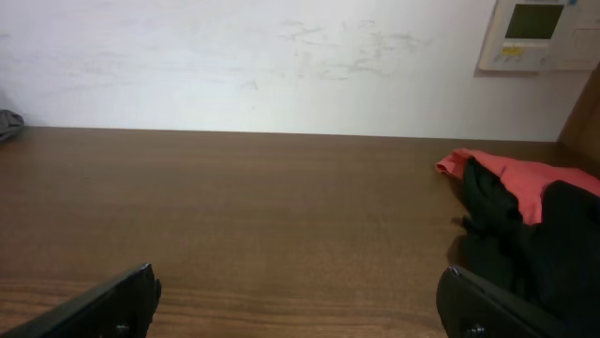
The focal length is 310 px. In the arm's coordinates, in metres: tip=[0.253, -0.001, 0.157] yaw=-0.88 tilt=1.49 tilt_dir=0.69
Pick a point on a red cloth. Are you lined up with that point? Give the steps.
Red cloth: pixel (526, 176)
Spot straight below the gripper: below the picture
Error right in the picture ≈ 0.304 m
Error up in the picture ≈ 0.278 m
Picture right, in the arm's axes = (cos(yaw), sin(yaw)) = (cos(-0.88), sin(-0.88)) = (0.637, -0.771)
Picture up, in the arm's axes = (-sin(yaw), cos(yaw)) = (0.771, 0.637)
Move = error right × picture right + error up × picture up = 0.304 × (0.637, -0.771) + 0.278 × (0.771, 0.637) = (0.408, -0.057) m
Goal = tip + move = (0.253, -0.001) + (0.408, -0.057) = (0.661, -0.058) m
Distance to move = √(0.408² + (-0.057)²) = 0.412 m
Lined up (within 0.02 m)? 0.412 ≥ 0.02, so no
